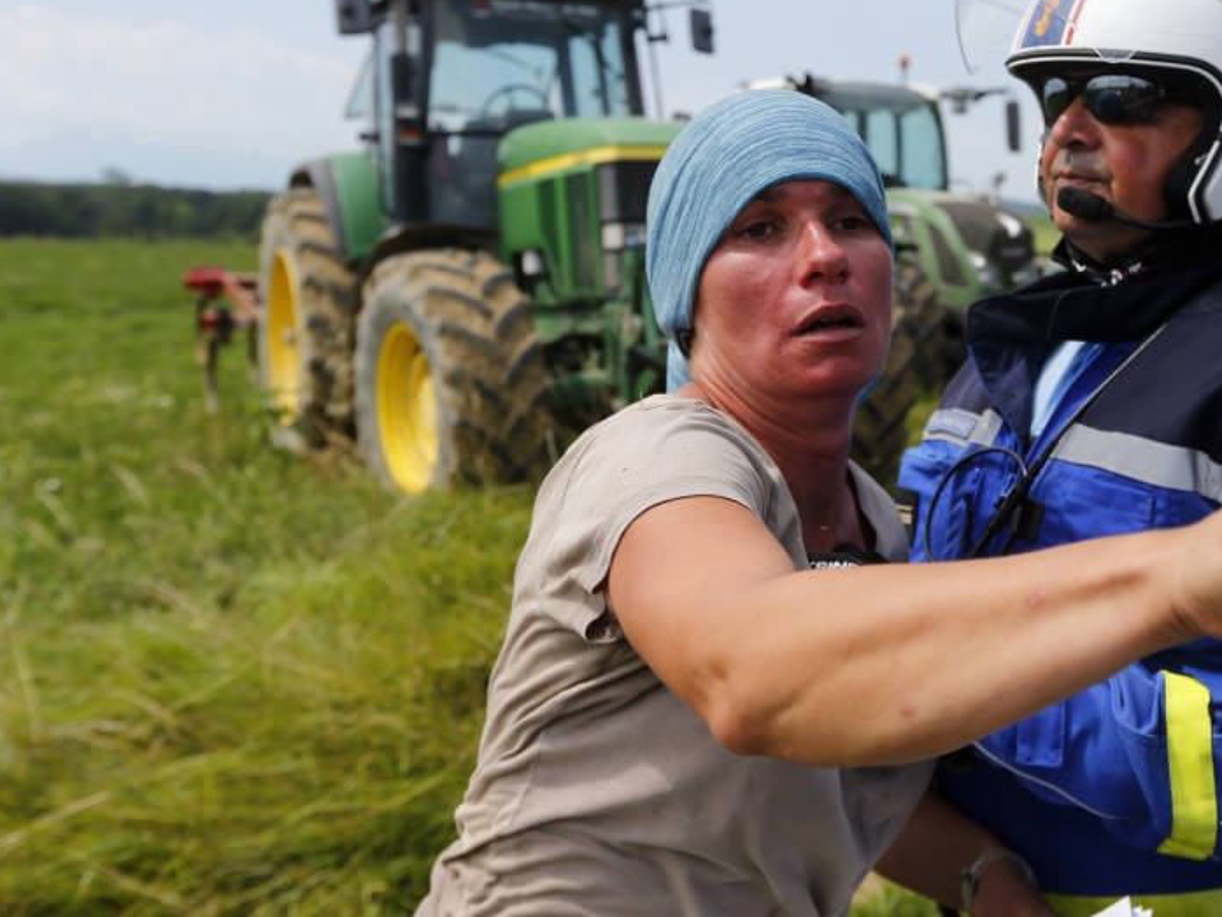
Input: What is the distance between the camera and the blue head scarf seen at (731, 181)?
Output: Looks like 1.20 m.
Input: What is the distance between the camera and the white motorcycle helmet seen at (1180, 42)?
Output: Looks like 1.51 m.
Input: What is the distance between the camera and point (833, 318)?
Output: Looks like 1.21 m.
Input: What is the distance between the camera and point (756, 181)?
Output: Looks like 1.19 m.
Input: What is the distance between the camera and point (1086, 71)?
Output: Looks like 1.55 m.
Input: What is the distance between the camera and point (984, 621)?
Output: Looks like 0.80 m.
